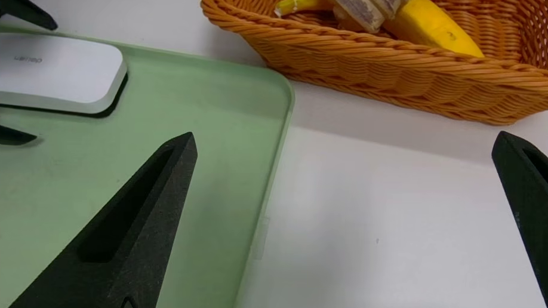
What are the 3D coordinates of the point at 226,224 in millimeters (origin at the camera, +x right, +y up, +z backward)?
(-32, -49, -275)

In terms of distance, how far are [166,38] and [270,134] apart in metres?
0.151

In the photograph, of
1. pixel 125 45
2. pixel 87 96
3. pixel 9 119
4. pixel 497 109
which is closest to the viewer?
pixel 497 109

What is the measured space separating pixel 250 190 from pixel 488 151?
19.2 cm

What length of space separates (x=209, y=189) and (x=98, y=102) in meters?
0.112

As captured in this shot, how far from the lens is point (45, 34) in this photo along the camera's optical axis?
0.378 m

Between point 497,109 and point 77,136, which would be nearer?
point 497,109

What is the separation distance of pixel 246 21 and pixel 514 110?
0.203m

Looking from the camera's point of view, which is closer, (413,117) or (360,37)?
(360,37)

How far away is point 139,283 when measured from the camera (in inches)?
3.10

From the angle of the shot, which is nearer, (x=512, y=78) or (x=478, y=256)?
(x=512, y=78)

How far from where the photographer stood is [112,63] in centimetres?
32.7

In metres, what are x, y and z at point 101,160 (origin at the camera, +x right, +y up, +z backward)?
(-0.130, -0.005, -0.307)

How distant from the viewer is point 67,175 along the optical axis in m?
0.302

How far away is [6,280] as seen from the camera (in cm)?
26.3

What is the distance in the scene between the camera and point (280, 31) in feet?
0.826

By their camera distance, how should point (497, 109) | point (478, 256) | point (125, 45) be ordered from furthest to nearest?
point (125, 45), point (497, 109), point (478, 256)

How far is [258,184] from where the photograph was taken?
0.951 feet

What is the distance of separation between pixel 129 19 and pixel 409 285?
1.148 ft

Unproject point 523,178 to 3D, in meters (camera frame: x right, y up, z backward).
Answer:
(0.065, -0.006, -0.095)

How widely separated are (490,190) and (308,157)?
0.463 ft

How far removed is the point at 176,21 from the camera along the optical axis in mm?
391

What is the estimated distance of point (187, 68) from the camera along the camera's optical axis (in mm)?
352
